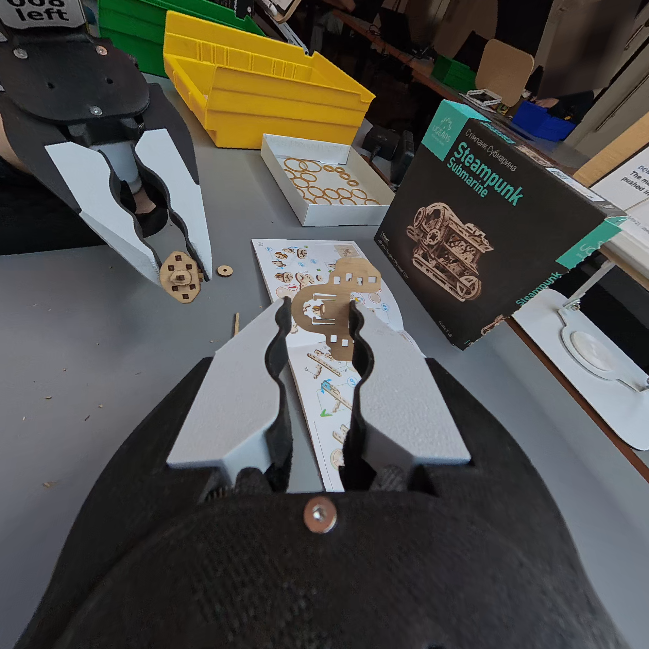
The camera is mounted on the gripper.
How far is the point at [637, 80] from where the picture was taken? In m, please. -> Somewhere near 2.884 meters.
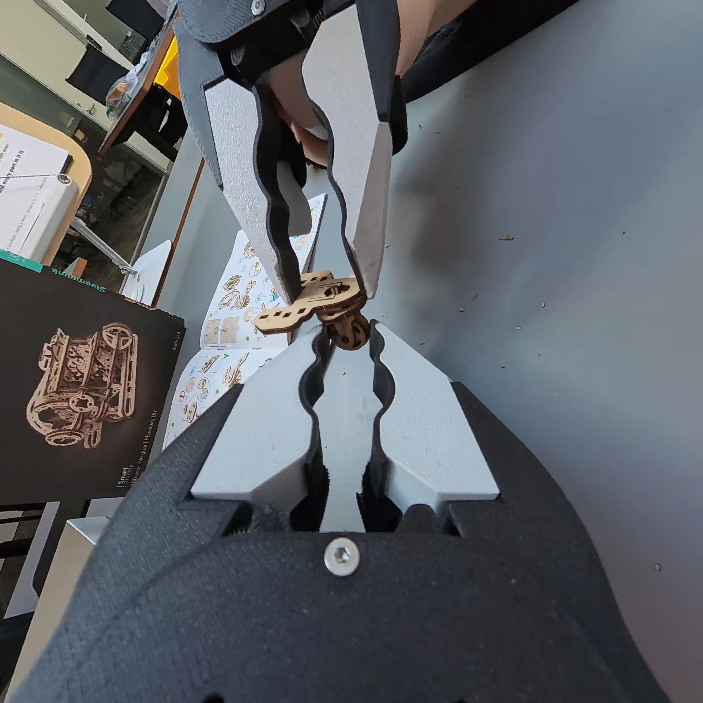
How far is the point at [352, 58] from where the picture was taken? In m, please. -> Somewhere near 0.108 meters.
